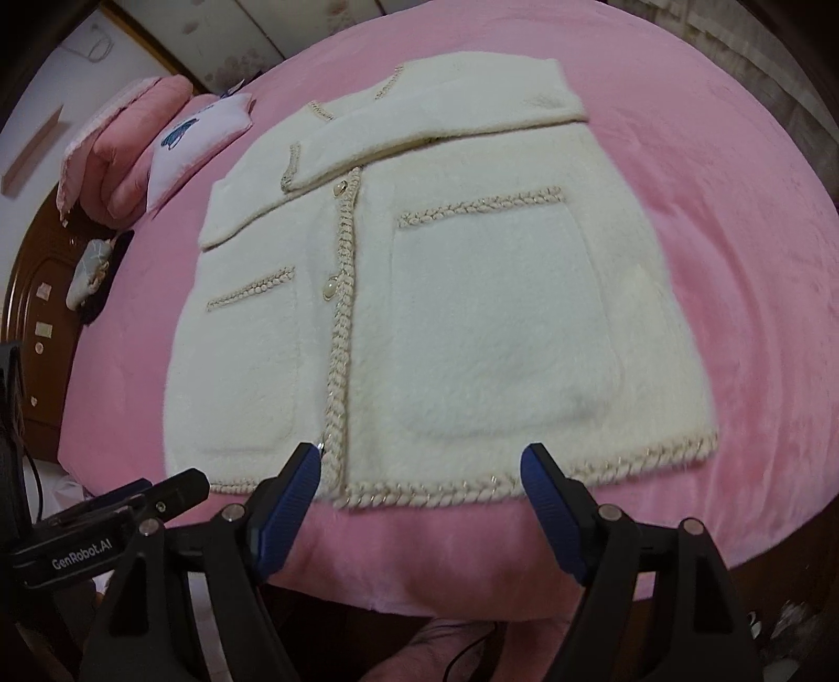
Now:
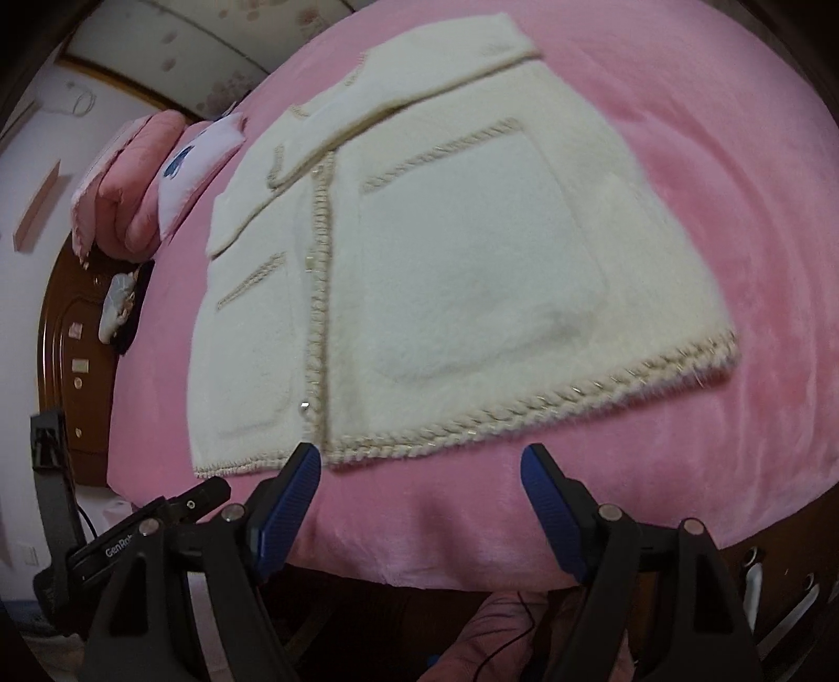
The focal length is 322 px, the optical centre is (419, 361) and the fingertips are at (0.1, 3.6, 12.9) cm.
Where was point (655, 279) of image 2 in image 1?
[664, 379]
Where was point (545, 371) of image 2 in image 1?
[563, 446]
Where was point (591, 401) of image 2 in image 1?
[598, 477]
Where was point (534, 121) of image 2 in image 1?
[577, 196]
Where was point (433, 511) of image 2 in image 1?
[443, 555]
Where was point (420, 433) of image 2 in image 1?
[441, 487]
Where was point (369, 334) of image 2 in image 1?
[394, 383]
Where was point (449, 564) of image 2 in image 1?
[442, 599]
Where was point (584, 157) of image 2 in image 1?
[620, 246]
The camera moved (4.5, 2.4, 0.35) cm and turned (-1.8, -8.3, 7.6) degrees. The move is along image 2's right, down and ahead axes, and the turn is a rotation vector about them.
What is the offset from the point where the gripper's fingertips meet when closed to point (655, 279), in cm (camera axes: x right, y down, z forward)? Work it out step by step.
In image 1: (664, 379)
Lens distortion: too large to triangulate
Depth ≈ 12.0 cm
Right of the camera ≈ 11.3 cm
Down from the camera ≈ -3.9 cm
Offset = (right, down, depth) - fingertips = (11.3, -3.9, 12.0) - (0.1, 3.6, 12.9) = (11.2, -7.5, -0.9) cm
If I closed now, would that point be between the fingertips? no
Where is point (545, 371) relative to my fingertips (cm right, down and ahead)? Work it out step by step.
In image 1: (563, 446)
Lens distortion: too large to triangulate
Depth ≈ 14.0 cm
Right of the camera ≈ 5.8 cm
Down from the camera ≈ 0.4 cm
Offset = (right, down, depth) - fingertips = (5.8, 0.4, 14.0) - (0.1, 3.6, 12.9) = (5.7, -3.2, 1.1) cm
If I closed now, would that point be between the fingertips? no
